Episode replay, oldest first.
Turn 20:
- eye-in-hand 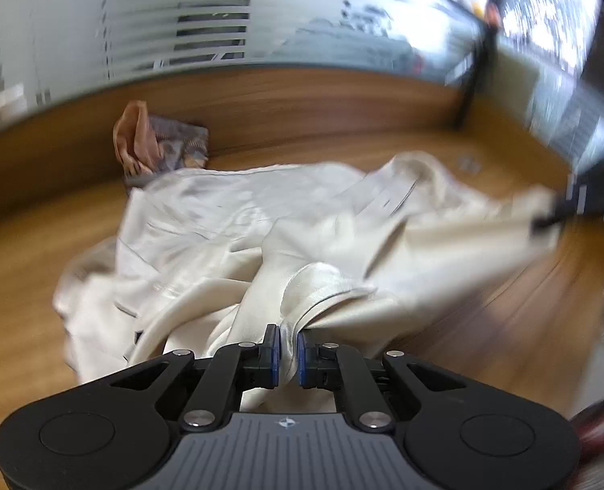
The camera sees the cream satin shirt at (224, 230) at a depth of 32.7 cm.
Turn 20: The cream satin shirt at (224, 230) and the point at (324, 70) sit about 33.3 cm from each other.
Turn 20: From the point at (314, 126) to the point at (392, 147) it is 17.1 cm.
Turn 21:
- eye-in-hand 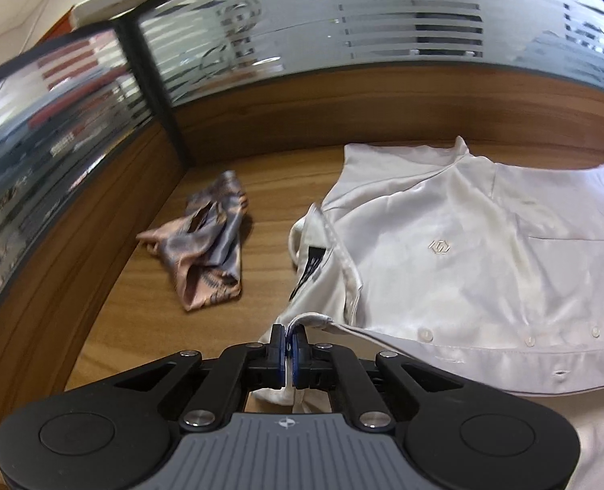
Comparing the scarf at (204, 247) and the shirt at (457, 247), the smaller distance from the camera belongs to the shirt.
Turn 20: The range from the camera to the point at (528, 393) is 25.8 cm.
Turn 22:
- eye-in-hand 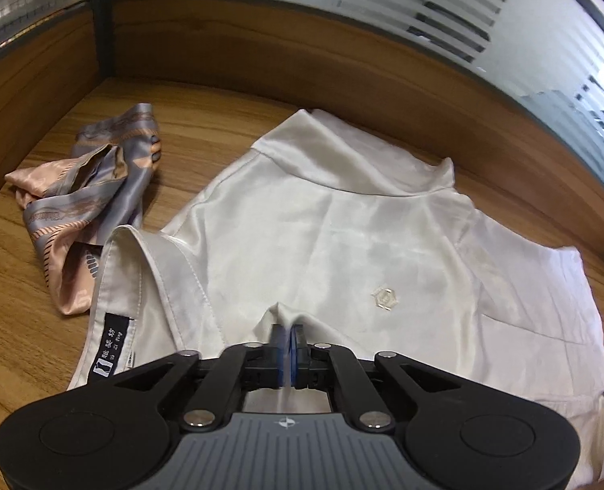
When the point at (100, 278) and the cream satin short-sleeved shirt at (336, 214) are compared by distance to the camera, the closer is the point at (100, 278).
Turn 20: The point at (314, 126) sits 52.6 cm from the camera.
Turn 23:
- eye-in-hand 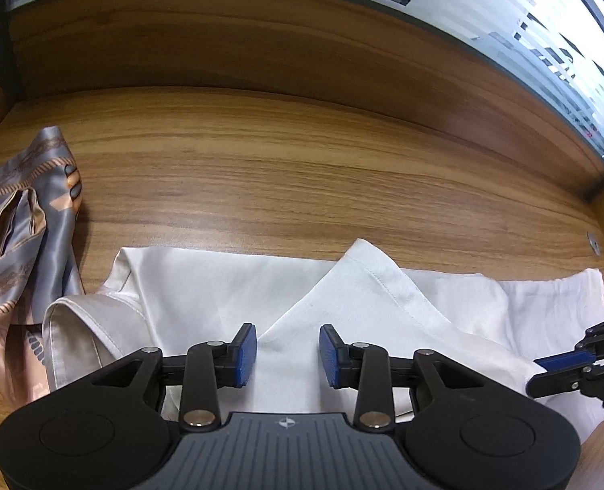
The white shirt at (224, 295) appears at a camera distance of 16.6 cm.
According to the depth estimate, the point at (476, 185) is 30.0 cm from the camera.
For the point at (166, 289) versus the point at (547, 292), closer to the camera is the point at (166, 289).
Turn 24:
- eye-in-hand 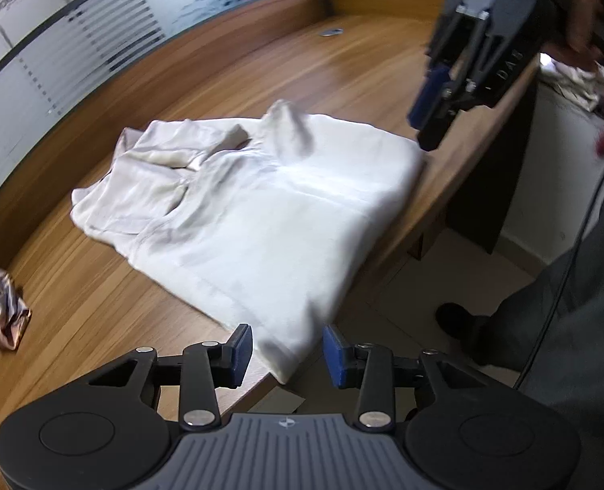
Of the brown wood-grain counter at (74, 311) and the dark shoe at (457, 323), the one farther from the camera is the dark shoe.
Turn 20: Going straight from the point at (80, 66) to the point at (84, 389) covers 39.7 cm.
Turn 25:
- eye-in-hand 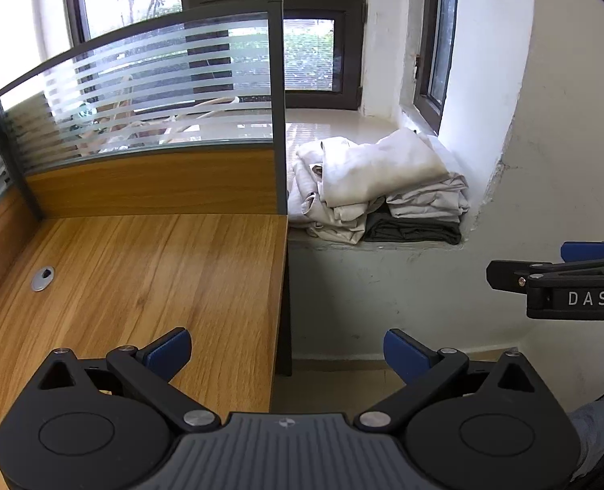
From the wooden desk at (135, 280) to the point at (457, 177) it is 64.3 cm.
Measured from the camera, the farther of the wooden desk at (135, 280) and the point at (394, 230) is the point at (394, 230).
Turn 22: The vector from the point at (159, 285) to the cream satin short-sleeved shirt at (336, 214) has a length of 15.7 cm.
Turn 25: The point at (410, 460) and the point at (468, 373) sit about 4.9 cm from each other.
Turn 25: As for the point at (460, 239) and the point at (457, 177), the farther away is the point at (460, 239).
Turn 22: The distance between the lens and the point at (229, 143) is 29.3 cm.
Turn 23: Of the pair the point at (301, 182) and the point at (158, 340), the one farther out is the point at (301, 182).
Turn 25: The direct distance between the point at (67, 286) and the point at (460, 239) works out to 83.3 cm.
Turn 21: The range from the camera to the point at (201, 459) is 4.5 cm.
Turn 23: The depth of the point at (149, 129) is 22.8 cm.
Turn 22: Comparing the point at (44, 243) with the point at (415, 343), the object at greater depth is the point at (415, 343).
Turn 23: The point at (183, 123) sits 24.0 cm from the camera.
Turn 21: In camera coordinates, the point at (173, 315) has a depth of 30.3 cm.
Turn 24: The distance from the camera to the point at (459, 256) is 93.0 cm.
